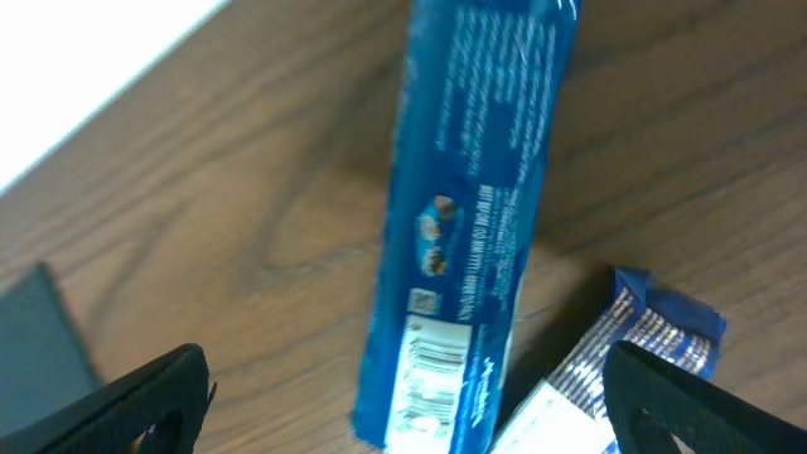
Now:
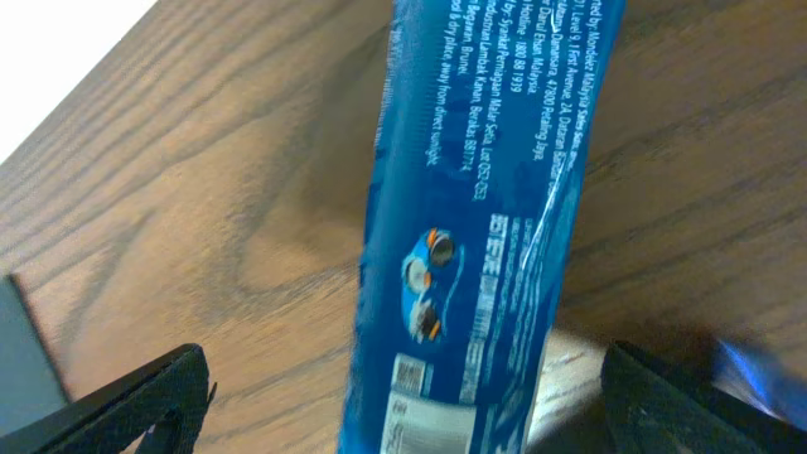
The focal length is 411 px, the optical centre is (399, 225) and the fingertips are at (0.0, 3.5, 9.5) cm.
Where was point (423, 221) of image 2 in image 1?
[432, 190]
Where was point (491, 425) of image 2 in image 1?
[482, 340]
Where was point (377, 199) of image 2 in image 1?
[398, 178]
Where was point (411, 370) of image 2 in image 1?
[424, 299]
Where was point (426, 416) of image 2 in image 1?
[436, 332]
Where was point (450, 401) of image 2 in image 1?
[453, 321]
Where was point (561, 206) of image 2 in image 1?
[531, 179]
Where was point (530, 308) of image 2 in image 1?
[509, 251]
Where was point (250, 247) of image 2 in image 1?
[277, 230]
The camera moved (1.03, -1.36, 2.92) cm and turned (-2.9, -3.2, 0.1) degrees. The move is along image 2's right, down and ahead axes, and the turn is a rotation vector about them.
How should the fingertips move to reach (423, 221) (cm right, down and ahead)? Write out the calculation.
In image 1: (432, 190)
Lens distortion: small
Without the rotation = (432, 190) rotated by (2.9, 3.2, -0.1) degrees = (455, 169)
Disparity in y = 169 - 221 = -52 px
Pixels from centre = 169 - 225 = -56 px
Depth = (focal length * move down - pixels from centre * move ahead) / disparity = (411 * (-1.36) - (-56) * 2.92) / (-52) = (-558.96 - (-163.52)) / (-52) = -395.44 / (-52) = 7.6 cm
Right of the camera = (x - centre x) * depth / focal length = (423 - 399) * 7.6 / 411 = 0.4 cm
Down from the camera = (y - centre y) * depth / focal length = (221 - 225) * 7.6 / 411 = -0.1 cm
From the fingertips = (right, down, depth) - fingertips = (0.4, -0.1, 7.6) - (0.0, 3.5, 9.5) = (0.4, -3.6, -1.9) cm
If I closed now, would that point be between the fingertips? no
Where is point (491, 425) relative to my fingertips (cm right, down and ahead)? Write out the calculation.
In image 1: (482, 340)
Lens distortion: small
Without the rotation = (482, 340) rotated by (2.9, 3.2, -0.1) degrees = (505, 319)
Disparity in y = 319 - 425 = -106 px
Pixels from centre = 319 - 225 = 94 px
Depth = (focal length * move down - pixels from centre * move ahead) / disparity = (411 * (-1.36) - 94 * 2.92) / (-106) = (-558.96 - 274.48) / (-106) = -833.44 / (-106) = 7.9 cm
Right of the camera = (x - centre x) * depth / focal length = (491 - 399) * 7.9 / 411 = 1.8 cm
Down from the camera = (y - centre y) * depth / focal length = (425 - 225) * 7.9 / 411 = 3.8 cm
From the fingertips = (right, down, depth) - fingertips = (1.8, 3.8, 7.9) - (0.0, 3.5, 9.5) = (1.8, 0.3, -1.6) cm
If I closed now, would that point be between the fingertips? yes
